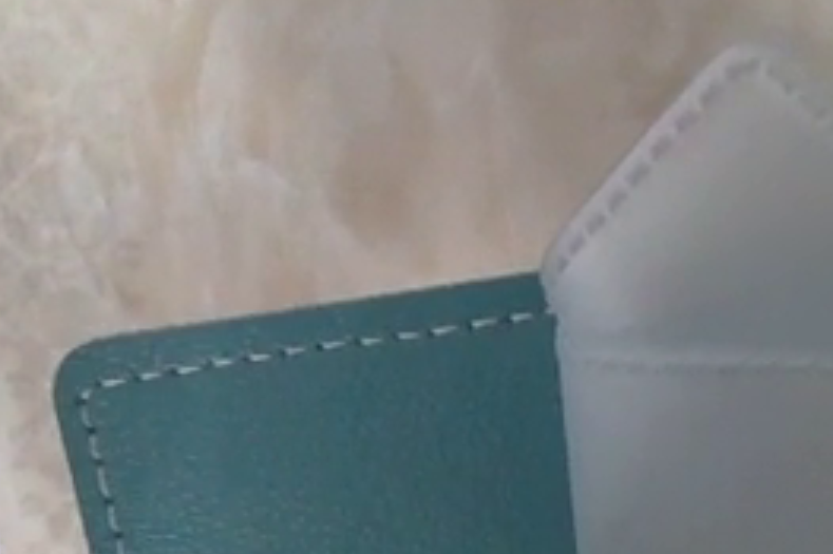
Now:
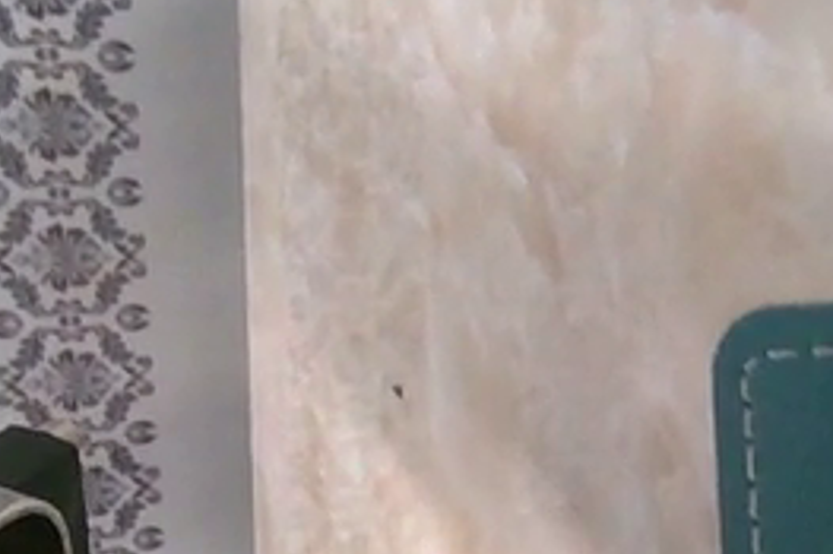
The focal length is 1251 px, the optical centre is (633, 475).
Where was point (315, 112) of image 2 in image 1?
out of view
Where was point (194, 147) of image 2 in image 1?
out of view
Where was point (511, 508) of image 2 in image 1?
out of view
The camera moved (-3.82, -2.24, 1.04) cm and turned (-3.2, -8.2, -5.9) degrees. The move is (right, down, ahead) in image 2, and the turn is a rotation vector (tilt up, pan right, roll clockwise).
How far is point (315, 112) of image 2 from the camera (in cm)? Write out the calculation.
In image 1: out of view, so can't triangulate
Depth ≈ 41.4 cm
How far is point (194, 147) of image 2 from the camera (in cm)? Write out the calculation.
In image 1: out of view, so can't triangulate
Depth ≈ 56.5 cm
